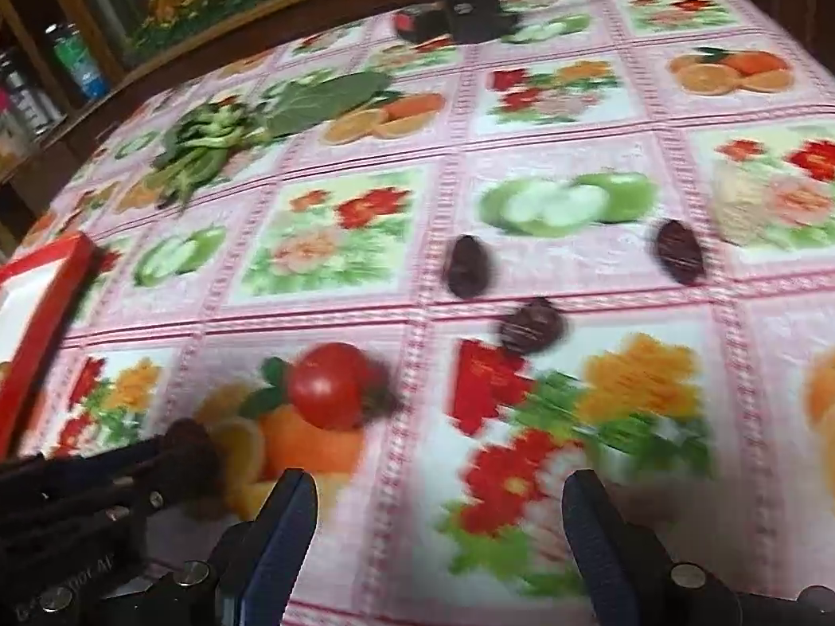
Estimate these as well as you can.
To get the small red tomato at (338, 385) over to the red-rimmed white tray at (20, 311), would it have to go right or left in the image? left
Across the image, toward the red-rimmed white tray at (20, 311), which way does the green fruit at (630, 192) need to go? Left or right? left
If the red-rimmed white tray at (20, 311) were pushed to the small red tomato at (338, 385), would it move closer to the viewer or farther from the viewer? closer
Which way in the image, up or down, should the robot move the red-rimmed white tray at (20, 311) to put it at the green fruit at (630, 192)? up
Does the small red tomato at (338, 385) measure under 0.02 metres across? no
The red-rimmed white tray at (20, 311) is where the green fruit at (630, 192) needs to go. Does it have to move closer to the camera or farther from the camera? farther
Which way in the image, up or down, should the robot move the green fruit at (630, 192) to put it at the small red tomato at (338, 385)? down
